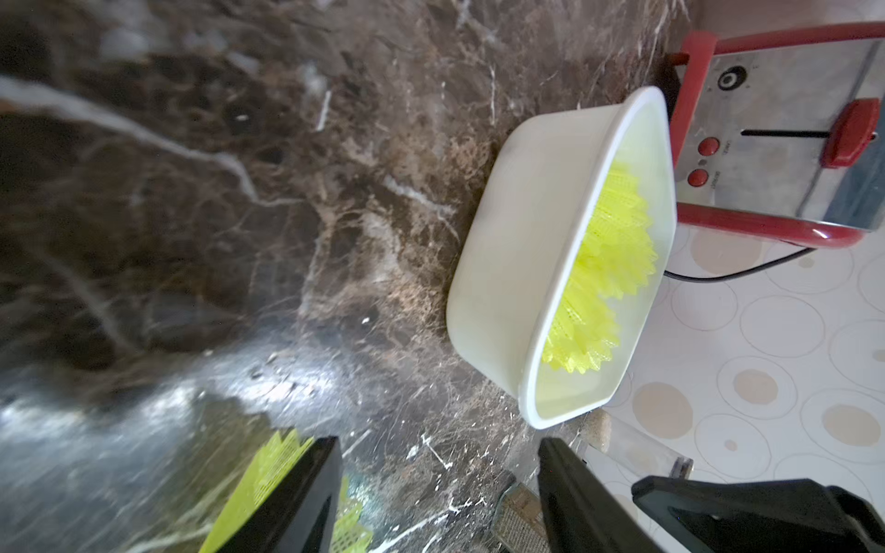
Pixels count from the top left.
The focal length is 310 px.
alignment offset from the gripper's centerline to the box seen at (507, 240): 3.3 centimetres right; 3.7 centimetres up
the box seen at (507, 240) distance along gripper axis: 7.4 centimetres
